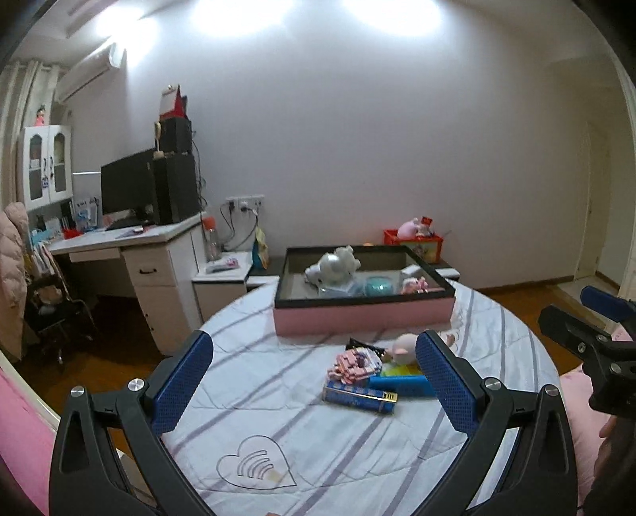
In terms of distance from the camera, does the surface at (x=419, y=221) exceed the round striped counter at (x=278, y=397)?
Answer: Yes.
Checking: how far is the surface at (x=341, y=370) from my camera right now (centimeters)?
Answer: 26.1cm.
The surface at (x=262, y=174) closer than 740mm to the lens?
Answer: No.
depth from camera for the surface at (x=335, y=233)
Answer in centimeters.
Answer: 151.1cm.
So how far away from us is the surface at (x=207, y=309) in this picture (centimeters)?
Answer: 125.1cm.
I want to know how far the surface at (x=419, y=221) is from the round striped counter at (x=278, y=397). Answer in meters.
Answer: 1.503m.
